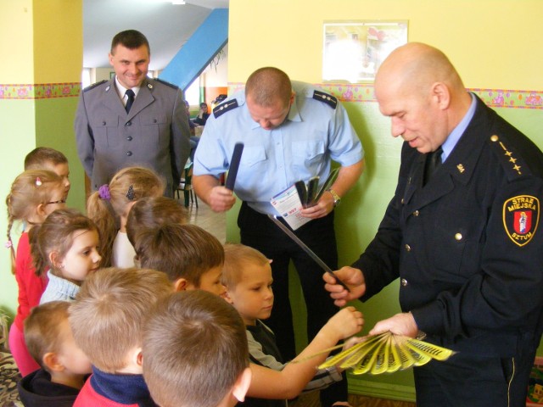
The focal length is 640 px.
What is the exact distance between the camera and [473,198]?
1.79 meters

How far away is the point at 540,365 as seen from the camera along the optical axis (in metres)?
3.09

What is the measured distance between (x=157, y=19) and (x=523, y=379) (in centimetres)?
733

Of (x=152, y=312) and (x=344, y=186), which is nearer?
(x=152, y=312)

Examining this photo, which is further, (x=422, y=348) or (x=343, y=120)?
(x=343, y=120)

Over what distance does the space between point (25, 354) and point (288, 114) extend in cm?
149

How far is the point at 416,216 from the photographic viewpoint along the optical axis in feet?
6.39

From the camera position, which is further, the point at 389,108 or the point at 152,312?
the point at 389,108

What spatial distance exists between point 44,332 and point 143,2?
6047 mm

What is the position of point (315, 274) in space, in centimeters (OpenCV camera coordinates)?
(21, 34, 304)

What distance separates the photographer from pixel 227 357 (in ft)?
4.13

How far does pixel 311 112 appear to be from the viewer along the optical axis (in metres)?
2.96

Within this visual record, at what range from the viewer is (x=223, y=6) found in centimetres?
784

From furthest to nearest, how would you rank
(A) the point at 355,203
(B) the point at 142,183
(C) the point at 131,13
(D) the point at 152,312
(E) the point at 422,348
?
(C) the point at 131,13 > (A) the point at 355,203 > (B) the point at 142,183 > (E) the point at 422,348 > (D) the point at 152,312

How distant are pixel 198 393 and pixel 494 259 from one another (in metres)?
0.92

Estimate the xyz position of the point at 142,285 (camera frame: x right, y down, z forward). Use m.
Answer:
(-0.32, 0.21, 1.61)

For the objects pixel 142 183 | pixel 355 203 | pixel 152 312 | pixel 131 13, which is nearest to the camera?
pixel 152 312

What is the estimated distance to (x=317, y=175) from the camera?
301 centimetres

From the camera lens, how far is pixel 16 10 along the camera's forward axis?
363 centimetres

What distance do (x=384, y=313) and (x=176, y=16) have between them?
626cm

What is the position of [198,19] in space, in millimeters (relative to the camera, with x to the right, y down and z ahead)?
(-1051, -2642, 9180)

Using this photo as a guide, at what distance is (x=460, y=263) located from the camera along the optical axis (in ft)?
5.98

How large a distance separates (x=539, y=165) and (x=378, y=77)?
0.51m
